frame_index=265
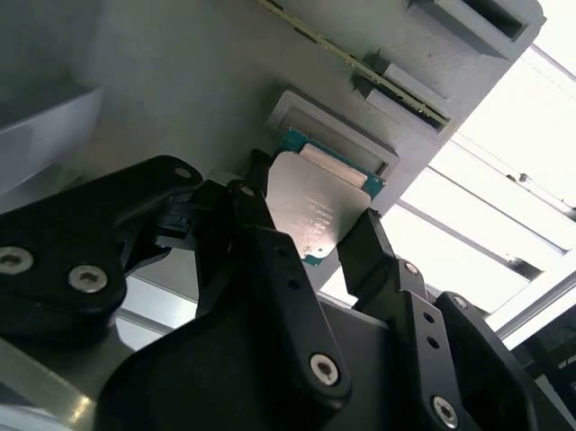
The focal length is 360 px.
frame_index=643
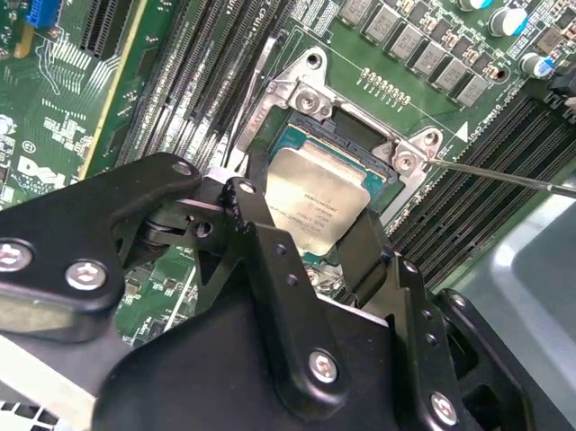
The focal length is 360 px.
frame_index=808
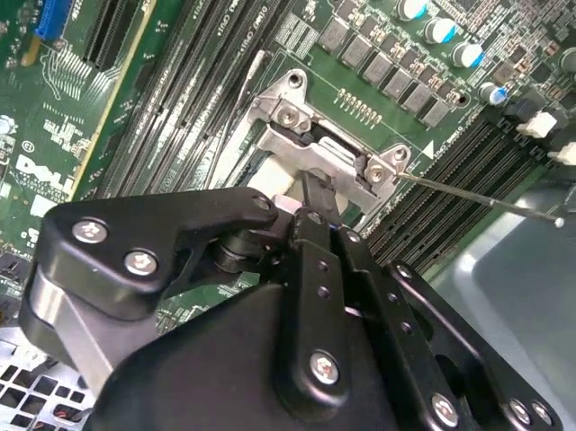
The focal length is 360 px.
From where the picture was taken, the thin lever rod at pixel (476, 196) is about 12 centimeters away.
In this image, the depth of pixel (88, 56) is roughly 13 centimeters.
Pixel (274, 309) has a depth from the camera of 8 centimeters.
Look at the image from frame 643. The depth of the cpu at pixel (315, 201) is 14 centimeters.
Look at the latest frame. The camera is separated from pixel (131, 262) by 7 centimeters.
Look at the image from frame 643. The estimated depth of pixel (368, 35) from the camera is 12 centimeters.
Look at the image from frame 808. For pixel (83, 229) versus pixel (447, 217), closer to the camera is pixel (83, 229).
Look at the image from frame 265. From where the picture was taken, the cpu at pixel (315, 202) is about 14 centimeters away.
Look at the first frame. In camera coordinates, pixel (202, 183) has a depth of 11 centimeters.
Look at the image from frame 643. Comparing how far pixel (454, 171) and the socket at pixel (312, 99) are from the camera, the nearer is the socket at pixel (312, 99).
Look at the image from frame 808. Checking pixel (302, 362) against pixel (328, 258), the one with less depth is pixel (302, 362).
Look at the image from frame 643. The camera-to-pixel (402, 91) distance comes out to 14 centimeters.
